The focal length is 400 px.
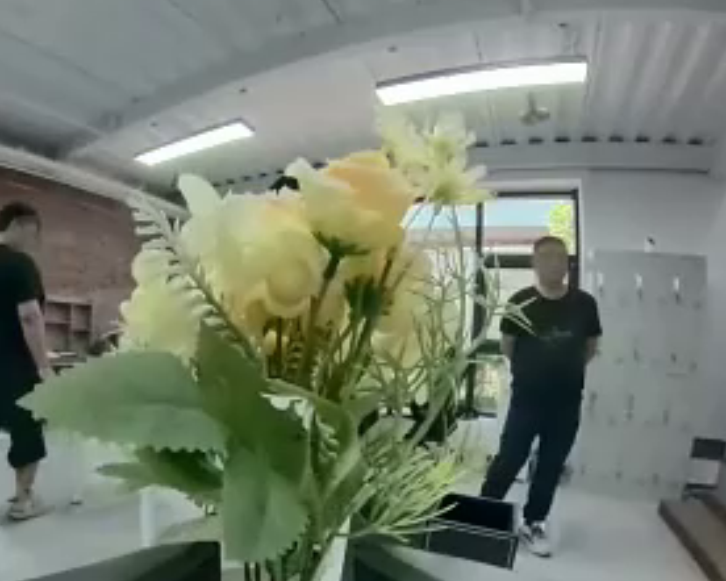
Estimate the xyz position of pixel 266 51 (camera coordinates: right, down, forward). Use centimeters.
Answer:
(-54.8, -152.6, 230.9)

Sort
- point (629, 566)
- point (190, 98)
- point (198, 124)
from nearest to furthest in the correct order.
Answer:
point (629, 566) < point (190, 98) < point (198, 124)

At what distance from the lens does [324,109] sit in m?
3.132

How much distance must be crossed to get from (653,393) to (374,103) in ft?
9.730

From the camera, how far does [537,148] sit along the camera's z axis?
3490mm

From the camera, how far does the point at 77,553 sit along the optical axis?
1.200 metres

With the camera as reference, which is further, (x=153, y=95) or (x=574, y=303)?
(x=153, y=95)

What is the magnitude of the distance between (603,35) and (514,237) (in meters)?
1.987

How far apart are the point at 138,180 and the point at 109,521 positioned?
12.120 ft

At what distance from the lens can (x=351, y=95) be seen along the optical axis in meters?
2.939

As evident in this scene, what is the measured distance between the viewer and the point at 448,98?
9.682ft

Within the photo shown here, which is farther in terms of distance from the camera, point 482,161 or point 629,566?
point 482,161

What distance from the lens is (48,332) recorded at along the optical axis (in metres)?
3.111

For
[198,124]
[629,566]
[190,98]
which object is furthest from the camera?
[198,124]

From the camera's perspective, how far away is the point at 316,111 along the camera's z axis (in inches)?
124.57

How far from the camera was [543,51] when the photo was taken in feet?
7.595

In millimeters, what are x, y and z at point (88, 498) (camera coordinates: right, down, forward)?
(-1538, 1166, 1710)

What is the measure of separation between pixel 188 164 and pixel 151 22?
2.172 meters

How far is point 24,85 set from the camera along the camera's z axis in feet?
7.235

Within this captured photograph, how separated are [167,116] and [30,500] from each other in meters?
2.780

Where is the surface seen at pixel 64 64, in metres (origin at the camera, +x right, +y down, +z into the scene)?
(-1.960, -1.664, 2.128)

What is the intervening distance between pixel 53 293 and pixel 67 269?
290mm

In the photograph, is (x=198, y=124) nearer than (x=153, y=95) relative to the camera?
No
